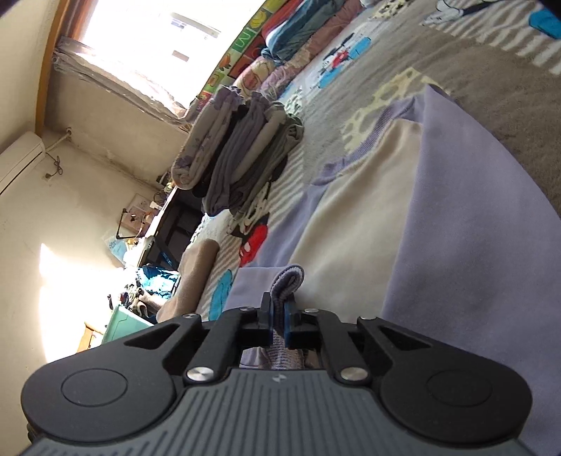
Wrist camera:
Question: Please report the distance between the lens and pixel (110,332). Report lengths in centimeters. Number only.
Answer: 108.0

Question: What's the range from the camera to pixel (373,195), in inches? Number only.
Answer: 8.7

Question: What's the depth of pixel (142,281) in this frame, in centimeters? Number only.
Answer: 131.3

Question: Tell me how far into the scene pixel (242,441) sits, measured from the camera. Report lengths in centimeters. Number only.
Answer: 3.7

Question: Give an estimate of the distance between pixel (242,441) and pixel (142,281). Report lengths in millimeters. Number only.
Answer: 1493

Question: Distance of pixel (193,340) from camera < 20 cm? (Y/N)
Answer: Y

